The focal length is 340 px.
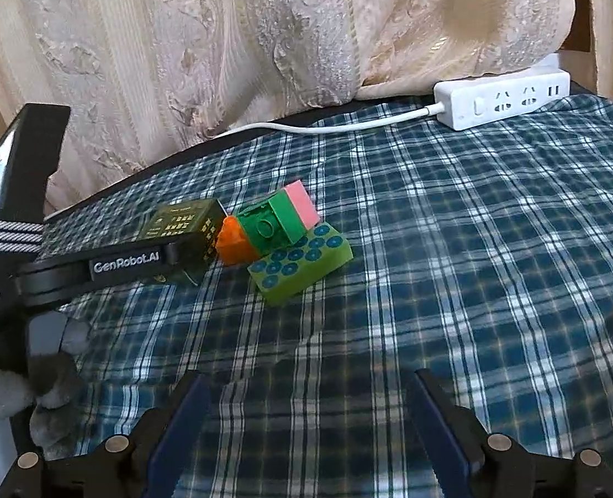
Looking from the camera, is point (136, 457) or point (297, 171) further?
point (297, 171)

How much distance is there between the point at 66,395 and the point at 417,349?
18.6cm

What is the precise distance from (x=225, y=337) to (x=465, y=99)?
0.952 ft

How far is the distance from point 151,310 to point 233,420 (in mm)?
121

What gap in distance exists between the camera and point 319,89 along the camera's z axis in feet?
1.159

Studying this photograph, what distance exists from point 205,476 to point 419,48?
426mm

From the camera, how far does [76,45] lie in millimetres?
311

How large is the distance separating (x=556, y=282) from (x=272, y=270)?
167mm

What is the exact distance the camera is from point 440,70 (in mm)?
289

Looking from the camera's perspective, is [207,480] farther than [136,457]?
Yes

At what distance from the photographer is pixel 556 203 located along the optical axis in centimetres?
19.2

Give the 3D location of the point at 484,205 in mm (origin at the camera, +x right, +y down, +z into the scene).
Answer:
(122, -33, 212)

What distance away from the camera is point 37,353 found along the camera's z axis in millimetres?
122

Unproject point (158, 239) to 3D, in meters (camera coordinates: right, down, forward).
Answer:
(-0.076, -0.006, 0.162)

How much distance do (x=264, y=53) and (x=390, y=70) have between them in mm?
138

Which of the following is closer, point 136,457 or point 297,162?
point 136,457

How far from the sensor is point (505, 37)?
0.724ft

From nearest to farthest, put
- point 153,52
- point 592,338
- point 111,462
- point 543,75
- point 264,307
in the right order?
point 111,462, point 592,338, point 264,307, point 543,75, point 153,52

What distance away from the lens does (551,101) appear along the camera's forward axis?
28.7 centimetres

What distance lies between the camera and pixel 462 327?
0.154m

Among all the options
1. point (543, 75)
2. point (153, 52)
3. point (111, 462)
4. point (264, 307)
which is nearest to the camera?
point (111, 462)

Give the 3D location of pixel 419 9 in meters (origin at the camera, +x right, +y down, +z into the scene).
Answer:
(0.129, -0.286, 0.311)

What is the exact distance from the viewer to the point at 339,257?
0.671ft
